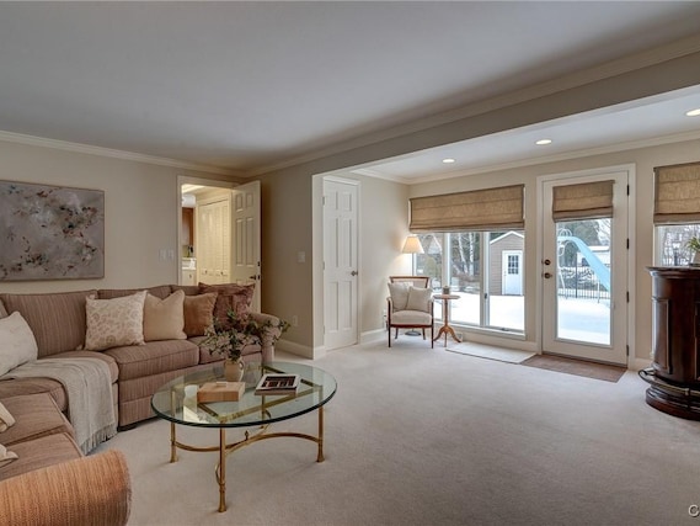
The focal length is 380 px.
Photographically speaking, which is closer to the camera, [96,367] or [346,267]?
[96,367]

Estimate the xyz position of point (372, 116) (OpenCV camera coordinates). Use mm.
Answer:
(190, -1260, 3304)

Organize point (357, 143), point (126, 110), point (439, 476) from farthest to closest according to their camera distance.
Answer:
point (357, 143)
point (126, 110)
point (439, 476)

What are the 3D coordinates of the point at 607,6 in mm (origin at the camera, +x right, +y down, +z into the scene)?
(1239, -1234, 1867)

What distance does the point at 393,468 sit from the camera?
2164 millimetres

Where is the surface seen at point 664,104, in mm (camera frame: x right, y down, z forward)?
(2415, -1217, 2977)

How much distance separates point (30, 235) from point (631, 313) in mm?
6170

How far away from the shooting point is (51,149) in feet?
12.7

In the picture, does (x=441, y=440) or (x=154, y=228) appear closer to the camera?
(x=441, y=440)

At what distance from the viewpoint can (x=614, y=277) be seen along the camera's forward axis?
4203 millimetres

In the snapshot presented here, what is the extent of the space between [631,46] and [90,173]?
4816 mm

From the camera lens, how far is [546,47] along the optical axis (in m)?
2.22

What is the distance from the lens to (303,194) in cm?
461

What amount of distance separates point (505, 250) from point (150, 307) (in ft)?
13.9

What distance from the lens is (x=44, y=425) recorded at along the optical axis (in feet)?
5.37

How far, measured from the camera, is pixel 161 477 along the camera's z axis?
207 cm

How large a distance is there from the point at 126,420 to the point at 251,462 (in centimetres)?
104

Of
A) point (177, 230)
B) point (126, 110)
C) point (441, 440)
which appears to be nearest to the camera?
point (441, 440)

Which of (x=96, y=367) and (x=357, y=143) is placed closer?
(x=96, y=367)

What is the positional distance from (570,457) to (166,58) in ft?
11.1

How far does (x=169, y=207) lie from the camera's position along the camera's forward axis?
4687mm

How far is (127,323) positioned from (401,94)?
2.70 m

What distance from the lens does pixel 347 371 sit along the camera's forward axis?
3.96m
